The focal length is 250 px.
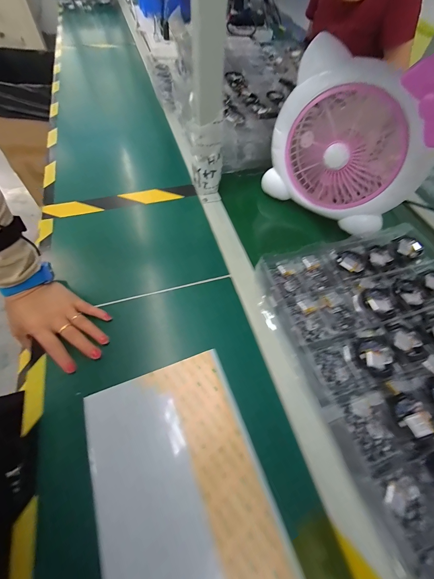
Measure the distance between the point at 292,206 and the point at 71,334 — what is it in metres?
0.49

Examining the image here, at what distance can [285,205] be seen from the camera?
0.56 meters

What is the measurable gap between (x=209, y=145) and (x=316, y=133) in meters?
0.24

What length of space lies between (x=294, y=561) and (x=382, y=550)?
85mm

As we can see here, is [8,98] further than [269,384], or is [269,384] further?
[8,98]

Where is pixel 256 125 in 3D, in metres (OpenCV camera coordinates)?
(0.081, -0.334, 0.494)

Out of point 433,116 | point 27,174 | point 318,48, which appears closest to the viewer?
point 433,116

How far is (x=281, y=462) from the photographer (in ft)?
1.22

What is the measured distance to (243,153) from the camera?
52.6 centimetres

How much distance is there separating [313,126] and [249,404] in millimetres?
562

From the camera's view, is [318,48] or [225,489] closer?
[225,489]

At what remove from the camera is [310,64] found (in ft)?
1.22

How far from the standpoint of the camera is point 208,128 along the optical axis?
0.41 meters

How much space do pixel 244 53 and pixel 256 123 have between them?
597 millimetres

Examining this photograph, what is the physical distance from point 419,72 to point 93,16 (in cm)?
172.8

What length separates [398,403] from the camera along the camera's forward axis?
0.963 feet

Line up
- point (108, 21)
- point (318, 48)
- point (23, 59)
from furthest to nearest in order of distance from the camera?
point (108, 21) > point (23, 59) > point (318, 48)

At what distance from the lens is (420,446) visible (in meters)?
0.27

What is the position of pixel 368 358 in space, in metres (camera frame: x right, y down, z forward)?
(0.194, 0.088, 0.316)

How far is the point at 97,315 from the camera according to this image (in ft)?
1.18

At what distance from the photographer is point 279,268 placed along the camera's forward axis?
398mm

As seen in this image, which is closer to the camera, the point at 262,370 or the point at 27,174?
the point at 262,370

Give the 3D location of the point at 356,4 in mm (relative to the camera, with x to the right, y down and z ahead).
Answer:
(522, -1063, 884)
